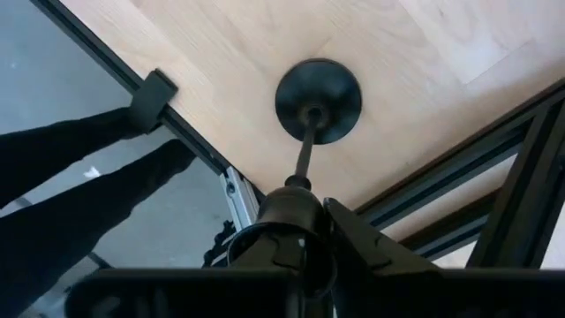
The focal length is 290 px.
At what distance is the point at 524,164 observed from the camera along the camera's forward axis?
6.37 inches

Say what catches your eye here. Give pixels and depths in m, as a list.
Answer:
- black edge rail (459, 168): 0.215 m
- holder (315, 101): 0.216 m

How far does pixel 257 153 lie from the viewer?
0.258 m

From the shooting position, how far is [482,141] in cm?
20.6

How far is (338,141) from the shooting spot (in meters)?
0.239

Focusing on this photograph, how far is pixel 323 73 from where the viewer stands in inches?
8.15

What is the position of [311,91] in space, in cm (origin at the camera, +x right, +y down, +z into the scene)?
(2.0, -5.2, 21.4)

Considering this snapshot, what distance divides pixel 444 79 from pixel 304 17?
0.110 metres

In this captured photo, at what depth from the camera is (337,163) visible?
0.249 metres

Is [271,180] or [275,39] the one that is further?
[271,180]

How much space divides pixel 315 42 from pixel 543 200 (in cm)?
16.6

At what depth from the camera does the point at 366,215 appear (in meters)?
0.251

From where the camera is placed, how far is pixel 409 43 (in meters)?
0.196

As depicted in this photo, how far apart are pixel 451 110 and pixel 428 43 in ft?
0.175

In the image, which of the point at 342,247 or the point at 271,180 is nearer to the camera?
the point at 342,247

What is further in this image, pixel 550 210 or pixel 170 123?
pixel 170 123

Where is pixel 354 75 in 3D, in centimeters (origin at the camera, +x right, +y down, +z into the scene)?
(5.3, -6.4, 21.2)

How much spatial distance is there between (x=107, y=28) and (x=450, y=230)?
1.084 ft
